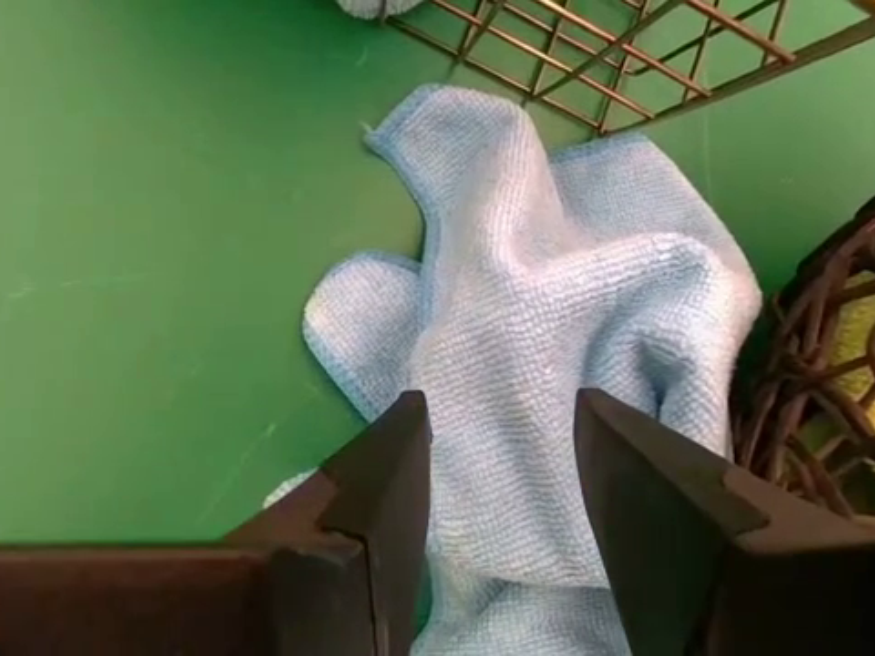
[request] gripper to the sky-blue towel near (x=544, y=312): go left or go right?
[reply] right
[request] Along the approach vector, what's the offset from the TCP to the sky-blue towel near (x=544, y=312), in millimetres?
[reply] 49 mm
